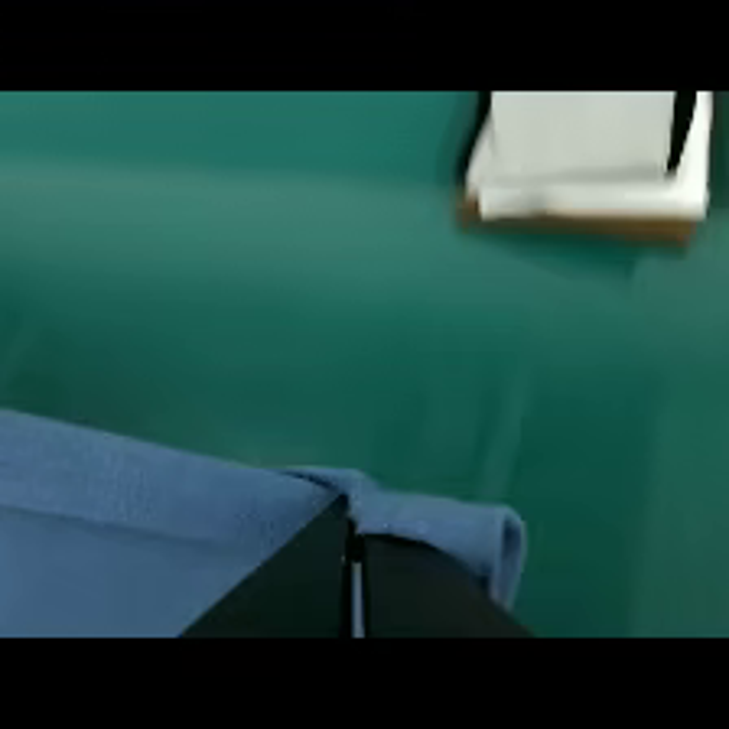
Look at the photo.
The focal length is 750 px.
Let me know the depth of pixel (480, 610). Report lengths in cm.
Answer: 10.9 cm
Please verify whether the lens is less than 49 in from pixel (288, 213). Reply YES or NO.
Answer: YES
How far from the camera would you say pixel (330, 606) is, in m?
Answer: 0.118 m
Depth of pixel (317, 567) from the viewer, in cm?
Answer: 12.7 cm
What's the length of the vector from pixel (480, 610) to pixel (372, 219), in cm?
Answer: 50.8 cm
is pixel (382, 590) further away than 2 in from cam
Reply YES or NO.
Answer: YES
